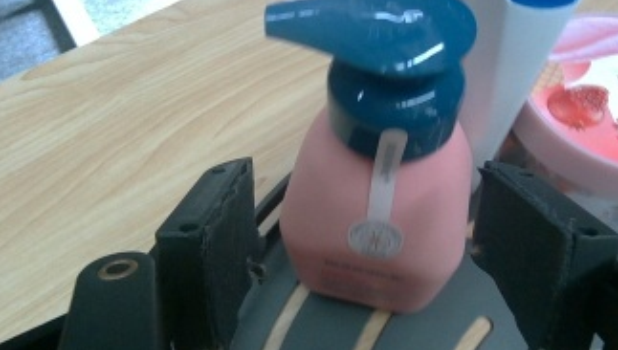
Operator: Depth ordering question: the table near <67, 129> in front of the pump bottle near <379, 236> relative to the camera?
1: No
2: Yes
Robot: 1
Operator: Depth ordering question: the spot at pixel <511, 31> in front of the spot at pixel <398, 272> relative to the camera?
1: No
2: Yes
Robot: 2
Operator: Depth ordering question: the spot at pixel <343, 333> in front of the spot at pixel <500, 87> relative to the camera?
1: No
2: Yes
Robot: 1
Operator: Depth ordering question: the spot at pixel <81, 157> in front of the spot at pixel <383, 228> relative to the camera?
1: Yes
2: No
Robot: 2
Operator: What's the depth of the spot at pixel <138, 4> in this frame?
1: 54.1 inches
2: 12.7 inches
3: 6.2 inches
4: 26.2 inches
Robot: 1
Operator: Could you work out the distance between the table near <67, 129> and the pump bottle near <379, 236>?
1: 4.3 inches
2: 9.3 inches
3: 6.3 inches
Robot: 2
